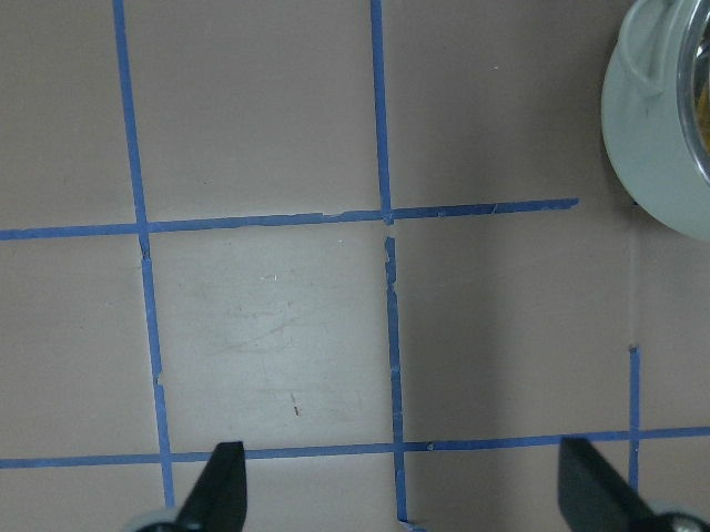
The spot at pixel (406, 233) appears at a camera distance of 0.495m.
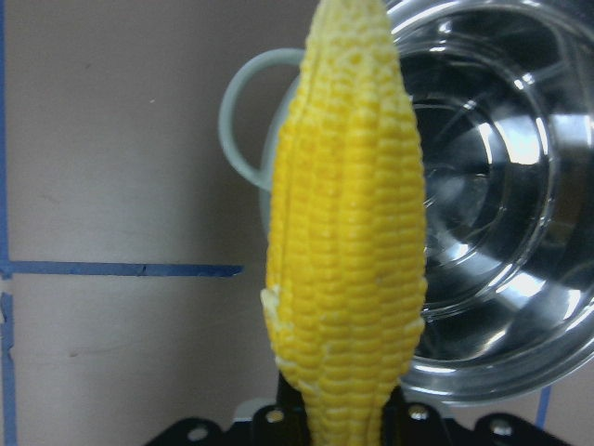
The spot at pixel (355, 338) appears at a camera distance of 0.117m.
